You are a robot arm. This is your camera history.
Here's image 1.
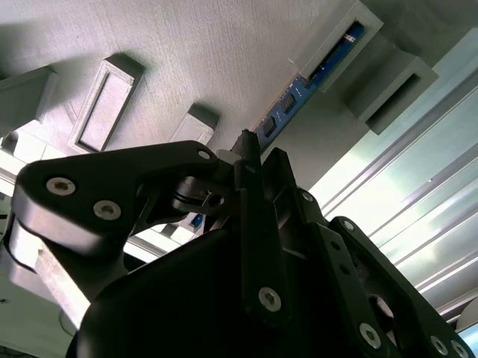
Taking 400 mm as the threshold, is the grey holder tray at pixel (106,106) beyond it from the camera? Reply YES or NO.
NO
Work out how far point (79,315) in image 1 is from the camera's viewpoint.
I'd say 65 mm.
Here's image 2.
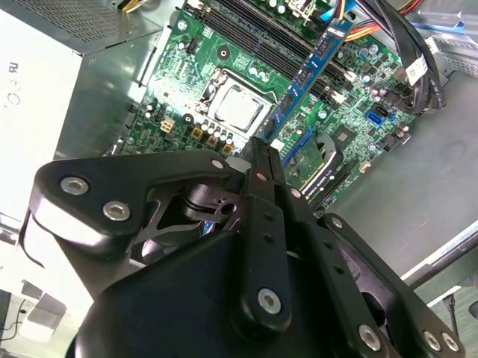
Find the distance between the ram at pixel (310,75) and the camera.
165 mm or so.
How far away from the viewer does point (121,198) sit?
About 78 mm.
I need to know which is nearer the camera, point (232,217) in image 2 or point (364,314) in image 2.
Point (364,314) in image 2, it seems.
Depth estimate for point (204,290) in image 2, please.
I'd estimate 68 mm.
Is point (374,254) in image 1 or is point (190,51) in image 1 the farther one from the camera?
Point (190,51) in image 1 is farther.
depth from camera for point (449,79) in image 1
The depth is 157 mm.
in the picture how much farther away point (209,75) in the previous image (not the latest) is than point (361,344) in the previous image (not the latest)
About 93 mm further away.
